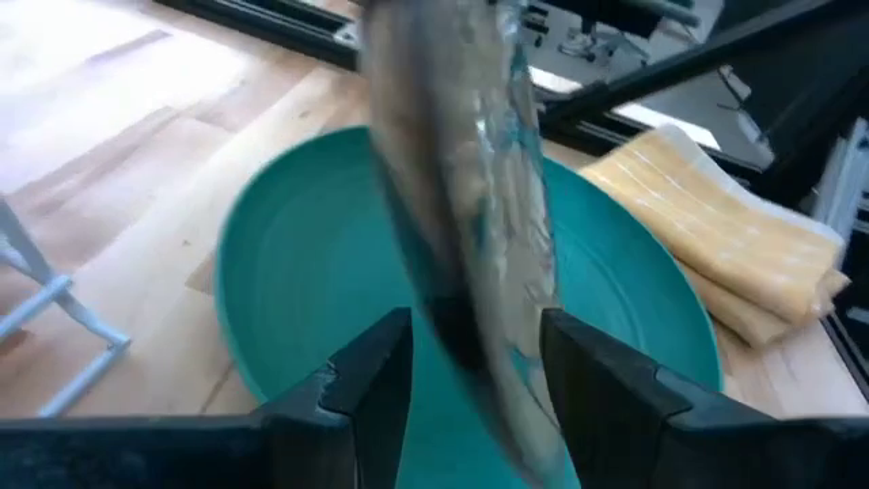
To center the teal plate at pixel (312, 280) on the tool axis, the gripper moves 7.2 centimeters to the left and 3.3 centimeters down.
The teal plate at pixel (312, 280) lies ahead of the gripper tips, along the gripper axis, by 10.1 centimeters.
